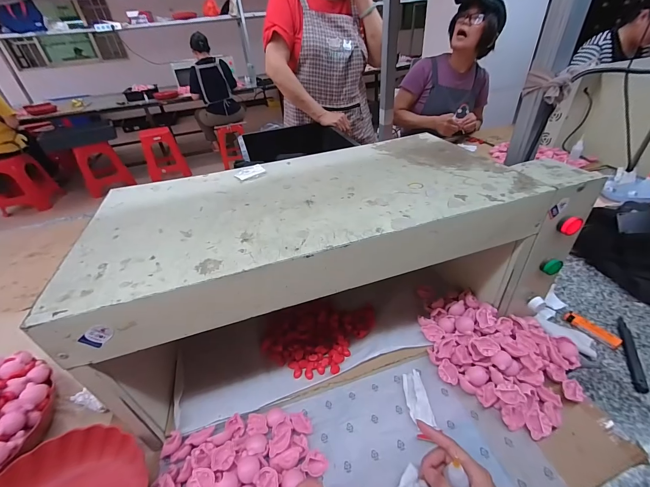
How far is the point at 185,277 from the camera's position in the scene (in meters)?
0.289

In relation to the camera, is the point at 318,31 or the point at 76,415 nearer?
the point at 76,415

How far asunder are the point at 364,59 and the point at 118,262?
4.017 feet

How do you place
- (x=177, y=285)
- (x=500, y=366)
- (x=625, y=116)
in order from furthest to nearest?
(x=625, y=116) > (x=500, y=366) > (x=177, y=285)

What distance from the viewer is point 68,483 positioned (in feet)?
1.295

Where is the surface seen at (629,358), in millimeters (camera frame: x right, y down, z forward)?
(512, 194, 492)

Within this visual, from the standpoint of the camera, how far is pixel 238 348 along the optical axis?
544 millimetres

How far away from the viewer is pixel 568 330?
0.540 metres

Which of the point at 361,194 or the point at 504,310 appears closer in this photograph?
the point at 361,194

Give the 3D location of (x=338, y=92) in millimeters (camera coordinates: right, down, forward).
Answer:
(56, -617, 1198)

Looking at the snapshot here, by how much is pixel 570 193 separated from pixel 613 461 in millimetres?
351

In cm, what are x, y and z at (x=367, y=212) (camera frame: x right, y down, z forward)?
(5.1, -3.8, 35.7)

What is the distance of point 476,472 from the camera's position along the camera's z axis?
1.039 ft

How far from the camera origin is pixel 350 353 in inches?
19.74

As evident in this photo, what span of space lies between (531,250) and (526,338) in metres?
0.166

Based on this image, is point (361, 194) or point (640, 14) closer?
point (361, 194)

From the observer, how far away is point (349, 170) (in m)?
0.466

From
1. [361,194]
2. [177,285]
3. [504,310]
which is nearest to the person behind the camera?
[177,285]

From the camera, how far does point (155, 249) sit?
330 millimetres

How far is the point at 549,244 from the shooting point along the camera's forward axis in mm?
435

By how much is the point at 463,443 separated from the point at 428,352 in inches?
5.15

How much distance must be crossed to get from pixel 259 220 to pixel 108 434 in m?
0.370

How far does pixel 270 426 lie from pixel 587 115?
1.413m
